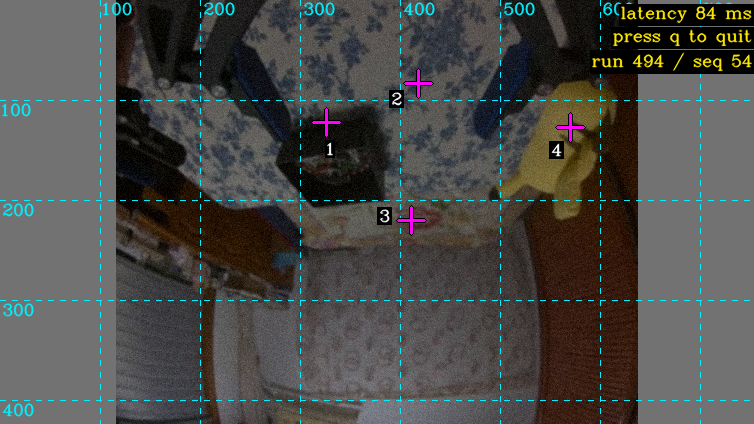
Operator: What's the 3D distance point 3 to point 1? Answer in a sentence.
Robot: Measured in 3D, the distance from point 3 to point 1 is 39.1 in.
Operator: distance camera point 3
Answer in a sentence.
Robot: The distance from the camera to point 3 is 48.6 in.
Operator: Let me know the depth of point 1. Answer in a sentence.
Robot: From the lens, point 1 is about 11.4 in away.
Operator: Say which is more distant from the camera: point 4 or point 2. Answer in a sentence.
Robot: Of point 4 and point 2, the one farther from the camera is point 4.
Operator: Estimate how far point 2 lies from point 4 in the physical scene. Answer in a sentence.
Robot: distance from point 4 to point 2 is roughly 16.3 in
